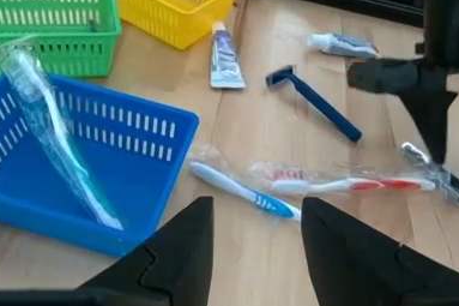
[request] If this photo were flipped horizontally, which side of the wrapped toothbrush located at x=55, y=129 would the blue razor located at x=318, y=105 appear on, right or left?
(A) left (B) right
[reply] (A)
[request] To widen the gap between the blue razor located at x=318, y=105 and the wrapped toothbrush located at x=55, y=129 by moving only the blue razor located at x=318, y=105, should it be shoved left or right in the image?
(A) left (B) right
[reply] (B)
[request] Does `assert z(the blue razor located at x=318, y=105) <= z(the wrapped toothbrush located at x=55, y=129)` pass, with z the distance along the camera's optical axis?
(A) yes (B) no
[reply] (B)
